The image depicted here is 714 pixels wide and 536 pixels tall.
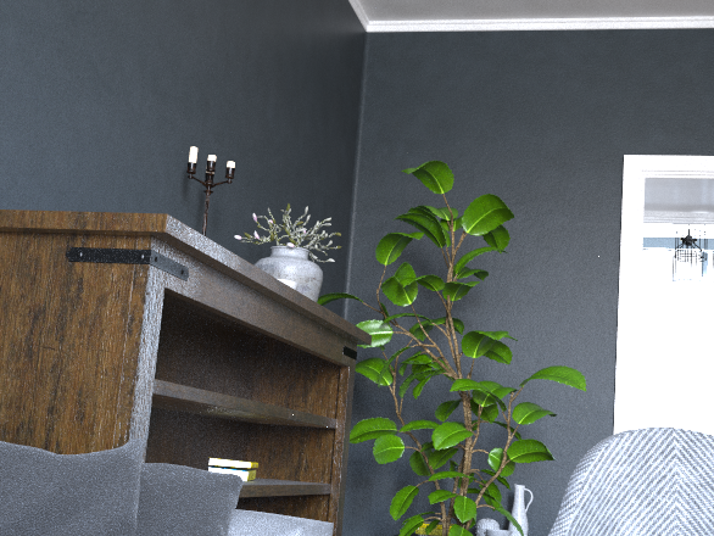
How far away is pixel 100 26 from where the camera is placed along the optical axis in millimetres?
2903

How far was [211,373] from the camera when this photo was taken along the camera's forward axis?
3.64m

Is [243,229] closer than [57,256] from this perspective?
No

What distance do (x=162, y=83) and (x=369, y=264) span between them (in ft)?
7.76

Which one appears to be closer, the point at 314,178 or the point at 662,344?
the point at 314,178

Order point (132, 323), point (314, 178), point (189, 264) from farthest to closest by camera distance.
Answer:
point (314, 178) → point (189, 264) → point (132, 323)

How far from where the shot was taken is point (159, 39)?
3.26m

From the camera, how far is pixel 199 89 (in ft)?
11.7

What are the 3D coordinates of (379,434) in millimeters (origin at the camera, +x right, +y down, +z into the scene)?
(94, 688, 4469)

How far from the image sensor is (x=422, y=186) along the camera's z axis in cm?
551

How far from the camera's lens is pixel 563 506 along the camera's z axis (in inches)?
75.9

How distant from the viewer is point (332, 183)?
519 cm

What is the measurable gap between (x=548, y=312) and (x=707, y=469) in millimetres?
3215

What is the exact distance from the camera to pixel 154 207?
3267mm

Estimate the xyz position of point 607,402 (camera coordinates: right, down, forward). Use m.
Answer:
(1.19, 0.64, 5.10)

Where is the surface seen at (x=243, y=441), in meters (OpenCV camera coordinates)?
(-0.42, 0.64, 3.97)

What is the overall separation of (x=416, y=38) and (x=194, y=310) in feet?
9.02

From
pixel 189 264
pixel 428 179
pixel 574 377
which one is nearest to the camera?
pixel 189 264

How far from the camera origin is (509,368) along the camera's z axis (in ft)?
17.2

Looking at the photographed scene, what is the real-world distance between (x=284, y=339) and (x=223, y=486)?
1.38 meters

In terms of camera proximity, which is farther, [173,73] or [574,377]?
[574,377]

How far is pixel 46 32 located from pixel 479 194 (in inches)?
123

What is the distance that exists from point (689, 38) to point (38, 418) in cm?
412
